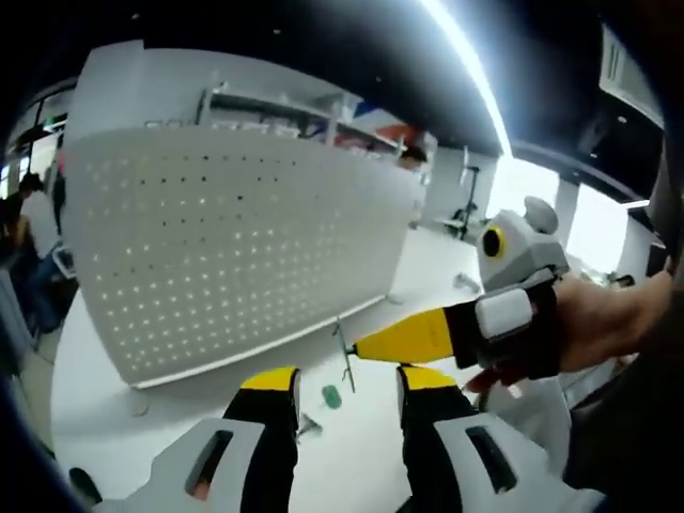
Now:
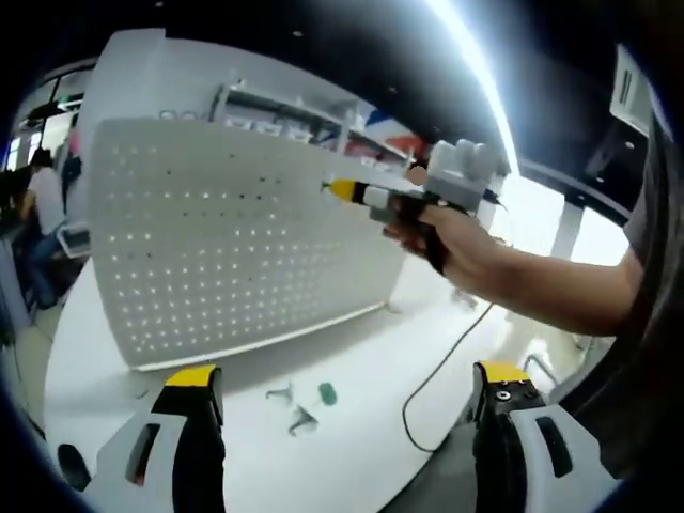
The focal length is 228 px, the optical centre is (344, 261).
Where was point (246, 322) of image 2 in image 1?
[241, 329]
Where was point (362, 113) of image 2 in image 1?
[349, 105]
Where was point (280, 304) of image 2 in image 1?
[277, 306]
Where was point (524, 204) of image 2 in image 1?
[519, 185]
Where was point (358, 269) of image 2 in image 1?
[354, 264]
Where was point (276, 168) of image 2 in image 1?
[256, 166]
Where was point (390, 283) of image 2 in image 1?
[389, 275]
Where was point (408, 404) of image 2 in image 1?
hidden
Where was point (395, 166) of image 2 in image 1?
[387, 155]
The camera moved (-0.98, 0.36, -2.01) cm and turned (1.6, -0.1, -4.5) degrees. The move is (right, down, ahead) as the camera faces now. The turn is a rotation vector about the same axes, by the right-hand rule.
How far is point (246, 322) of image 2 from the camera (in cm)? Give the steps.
Match in image 1: (241, 329)
Lens distortion: too large to triangulate
Estimated depth ≈ 36.2 cm
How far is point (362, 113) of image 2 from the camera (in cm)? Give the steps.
Match in image 1: (349, 105)
Lens distortion: too large to triangulate
Estimated depth ≈ 265.3 cm
